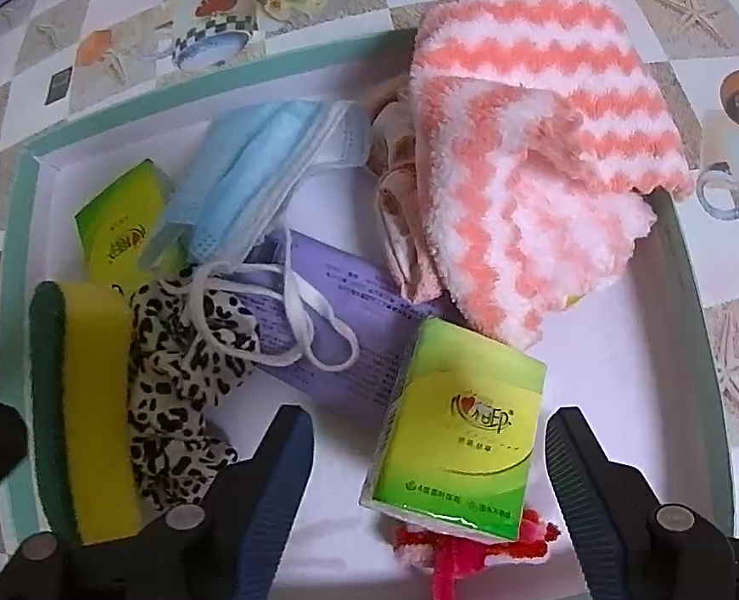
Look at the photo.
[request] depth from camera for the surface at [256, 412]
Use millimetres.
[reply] Approximately 204 millimetres.
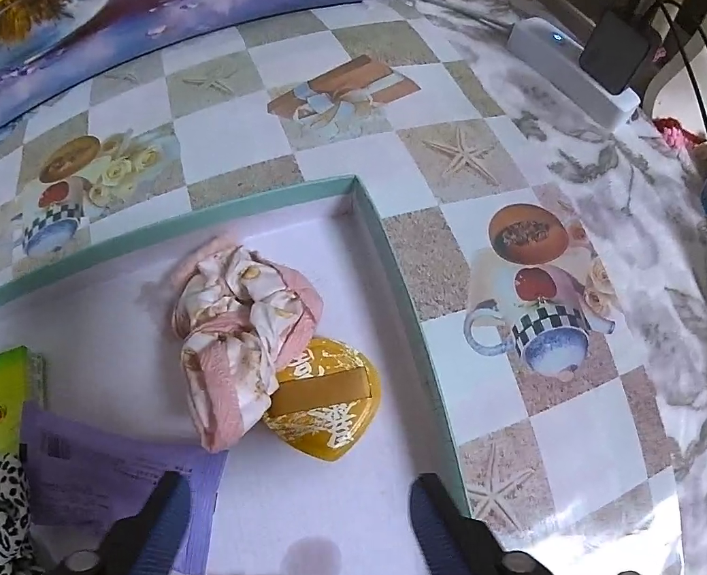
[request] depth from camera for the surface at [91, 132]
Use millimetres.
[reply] Approximately 256 millimetres.
